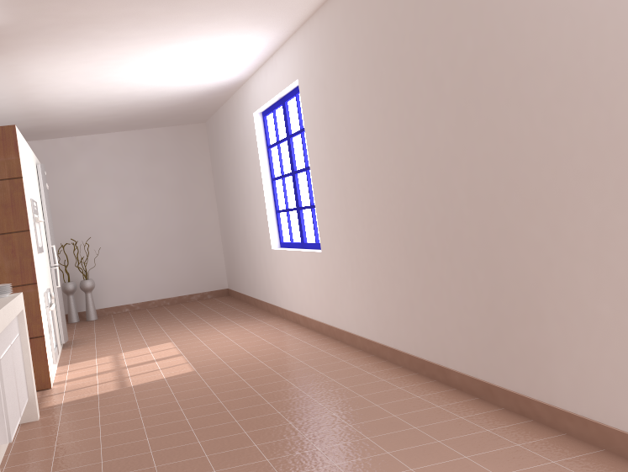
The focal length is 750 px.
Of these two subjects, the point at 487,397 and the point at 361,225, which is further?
the point at 361,225

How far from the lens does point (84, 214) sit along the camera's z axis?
397 inches

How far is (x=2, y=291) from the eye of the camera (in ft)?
14.4

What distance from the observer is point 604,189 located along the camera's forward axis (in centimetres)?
276

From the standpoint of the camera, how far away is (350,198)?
5315 mm

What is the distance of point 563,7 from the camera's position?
9.26 ft

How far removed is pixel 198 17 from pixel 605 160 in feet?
10.7

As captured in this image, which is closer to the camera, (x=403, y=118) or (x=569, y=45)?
(x=569, y=45)

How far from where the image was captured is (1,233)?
541 cm

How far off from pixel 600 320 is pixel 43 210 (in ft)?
19.4

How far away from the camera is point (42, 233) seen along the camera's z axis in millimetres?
6910

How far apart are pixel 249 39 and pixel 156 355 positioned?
9.13ft

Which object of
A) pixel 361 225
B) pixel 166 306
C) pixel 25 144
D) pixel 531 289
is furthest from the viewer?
pixel 166 306

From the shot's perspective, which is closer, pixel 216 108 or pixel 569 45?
pixel 569 45

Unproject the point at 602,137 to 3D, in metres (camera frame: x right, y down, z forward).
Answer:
(1.03, -0.35, 2.73)

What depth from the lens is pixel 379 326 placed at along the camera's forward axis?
512 centimetres

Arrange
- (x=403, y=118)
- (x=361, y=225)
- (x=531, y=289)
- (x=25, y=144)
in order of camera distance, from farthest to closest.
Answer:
(x=25, y=144)
(x=361, y=225)
(x=403, y=118)
(x=531, y=289)

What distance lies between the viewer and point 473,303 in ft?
12.5

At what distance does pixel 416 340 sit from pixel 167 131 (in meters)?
6.79

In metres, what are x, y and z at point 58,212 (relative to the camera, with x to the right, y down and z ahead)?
(-3.49, -0.32, 9.99)

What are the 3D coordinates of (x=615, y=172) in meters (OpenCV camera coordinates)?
(1.06, -0.23, 2.70)

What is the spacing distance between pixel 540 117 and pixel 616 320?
2.79 ft

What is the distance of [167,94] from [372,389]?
186 inches
